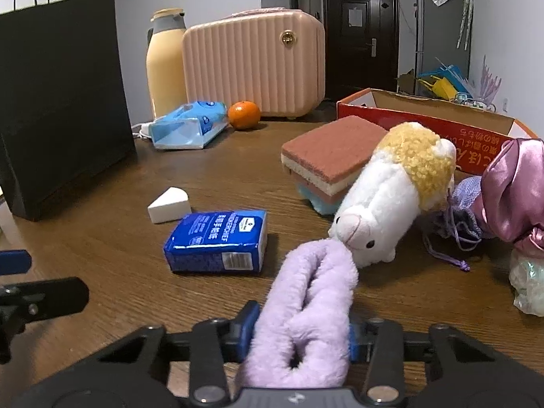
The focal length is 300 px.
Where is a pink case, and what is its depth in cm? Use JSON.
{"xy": [253, 62], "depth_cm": 52.3}
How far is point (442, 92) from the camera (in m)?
2.182
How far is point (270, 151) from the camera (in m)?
0.433
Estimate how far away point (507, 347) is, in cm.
15.1
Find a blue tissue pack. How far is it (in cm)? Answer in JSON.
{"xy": [217, 241], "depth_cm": 20.8}
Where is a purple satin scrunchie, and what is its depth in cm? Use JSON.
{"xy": [523, 198], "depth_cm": 15.1}
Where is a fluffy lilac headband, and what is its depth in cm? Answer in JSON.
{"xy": [309, 309], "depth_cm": 11.2}
